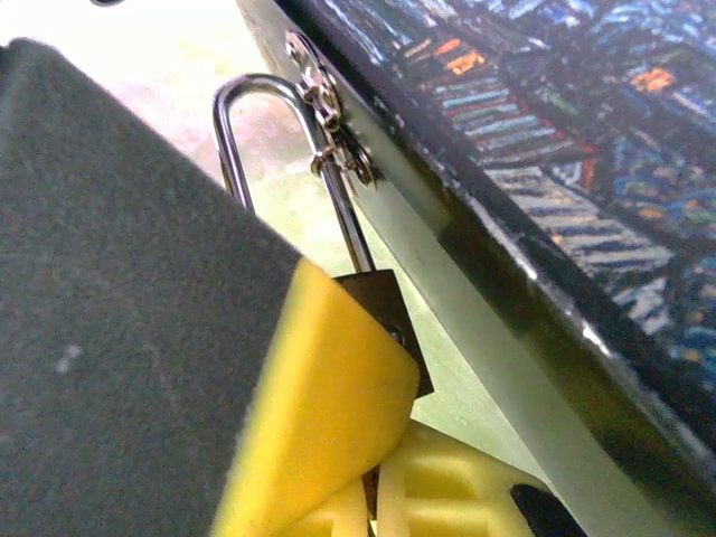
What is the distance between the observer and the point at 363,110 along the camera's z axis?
8.3 cm

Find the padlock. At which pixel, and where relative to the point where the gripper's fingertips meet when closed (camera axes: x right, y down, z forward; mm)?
(386, 304), offset (3, -29, -7)

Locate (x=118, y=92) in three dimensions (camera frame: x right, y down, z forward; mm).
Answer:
(-140, -102, 248)

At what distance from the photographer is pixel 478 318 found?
84 millimetres

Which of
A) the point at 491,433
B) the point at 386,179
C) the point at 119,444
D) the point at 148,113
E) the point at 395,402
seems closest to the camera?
the point at 119,444

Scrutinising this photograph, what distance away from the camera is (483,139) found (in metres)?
0.066

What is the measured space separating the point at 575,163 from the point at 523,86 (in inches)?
0.75

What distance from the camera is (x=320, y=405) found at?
0.052 m

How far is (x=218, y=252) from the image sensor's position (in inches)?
1.77

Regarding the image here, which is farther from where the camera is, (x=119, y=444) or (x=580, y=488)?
(x=580, y=488)

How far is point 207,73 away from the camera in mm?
233

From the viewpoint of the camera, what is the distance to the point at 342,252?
15.4cm

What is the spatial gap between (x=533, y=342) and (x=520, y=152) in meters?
0.027

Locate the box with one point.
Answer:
(537, 123)

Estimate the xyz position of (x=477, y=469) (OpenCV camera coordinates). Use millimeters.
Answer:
(18, 31, 68)

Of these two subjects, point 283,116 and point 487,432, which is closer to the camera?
point 487,432

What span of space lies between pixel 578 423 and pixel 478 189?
0.037 metres

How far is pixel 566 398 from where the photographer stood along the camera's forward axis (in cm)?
6.2

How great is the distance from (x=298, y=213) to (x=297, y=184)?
1.5 centimetres
